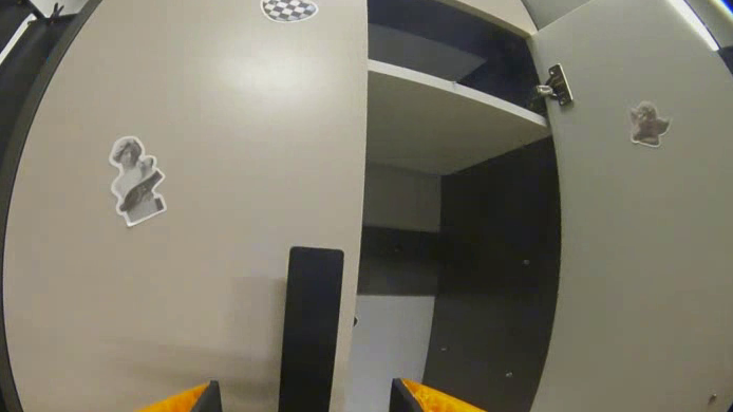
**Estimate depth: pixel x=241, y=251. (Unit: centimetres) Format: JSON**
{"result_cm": 17.8}

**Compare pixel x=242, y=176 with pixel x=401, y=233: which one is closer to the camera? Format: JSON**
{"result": "pixel x=242, y=176"}

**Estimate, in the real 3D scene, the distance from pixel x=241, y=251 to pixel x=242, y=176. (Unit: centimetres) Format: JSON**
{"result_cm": 5.0}

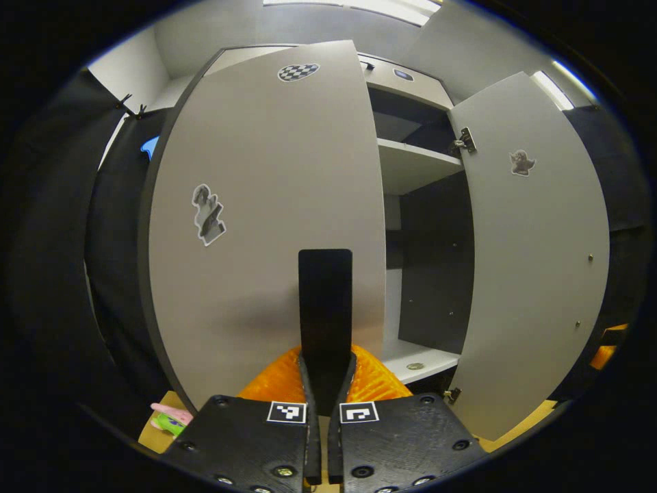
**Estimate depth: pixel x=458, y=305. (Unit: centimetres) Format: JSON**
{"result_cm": 35.1}

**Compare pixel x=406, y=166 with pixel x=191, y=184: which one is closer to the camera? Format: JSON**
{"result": "pixel x=191, y=184"}

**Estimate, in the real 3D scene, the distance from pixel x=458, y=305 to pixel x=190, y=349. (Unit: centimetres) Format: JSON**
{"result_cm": 43.4}

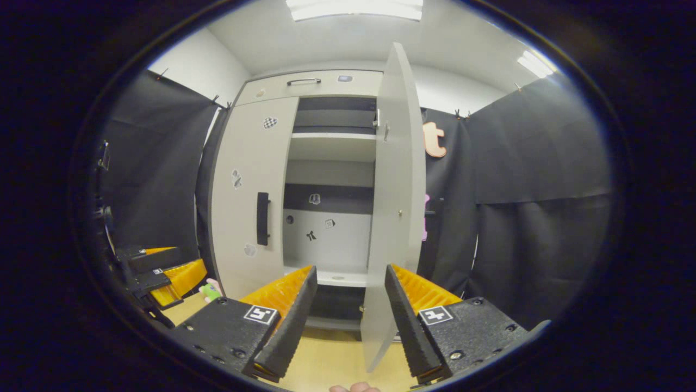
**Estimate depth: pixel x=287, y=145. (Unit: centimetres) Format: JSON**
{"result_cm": 42.0}

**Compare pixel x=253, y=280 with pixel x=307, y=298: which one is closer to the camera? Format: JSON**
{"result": "pixel x=307, y=298"}

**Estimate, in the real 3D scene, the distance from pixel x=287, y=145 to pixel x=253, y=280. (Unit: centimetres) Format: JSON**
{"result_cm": 45.5}

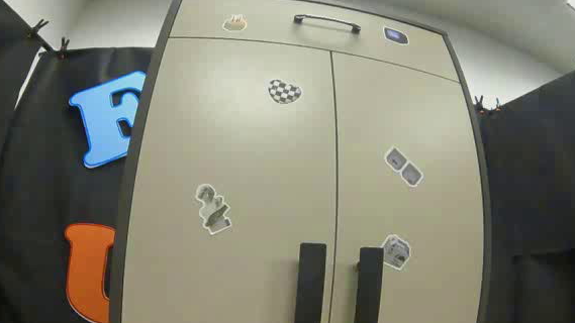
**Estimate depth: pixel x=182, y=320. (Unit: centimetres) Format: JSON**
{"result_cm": 28.9}

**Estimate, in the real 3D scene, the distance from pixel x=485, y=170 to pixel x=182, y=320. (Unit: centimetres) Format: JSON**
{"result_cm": 47.7}

